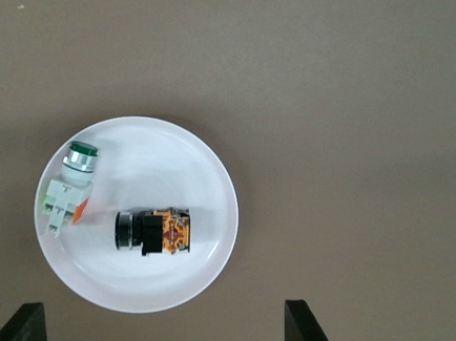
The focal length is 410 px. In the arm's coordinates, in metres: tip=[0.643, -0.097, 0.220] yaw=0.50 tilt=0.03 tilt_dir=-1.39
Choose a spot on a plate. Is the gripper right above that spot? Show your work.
Plate: pixel (154, 165)
Going straight down, the gripper lands at: (180, 190)
Error right in the image ≈ -0.023 m
Error up in the image ≈ 0.024 m
Image right, in the arm's axes = (cos(yaw), sin(yaw)) = (cos(0.50), sin(0.50)) = (0.878, 0.479)
Image up, in the arm's axes = (-sin(yaw), cos(yaw)) = (-0.479, 0.878)
Move = error right * image right + error up * image up = -0.023 * (0.878, 0.479) + 0.024 * (-0.479, 0.878) = (-0.032, 0.010) m
Target = tip + move = (0.643, -0.097) + (-0.032, 0.010) = (0.611, -0.087) m
Distance to move = sqrt((-0.032)^2 + 0.010^2) = 0.034 m
Lined up (within 0.02 m)? 0.034 >= 0.02, so no
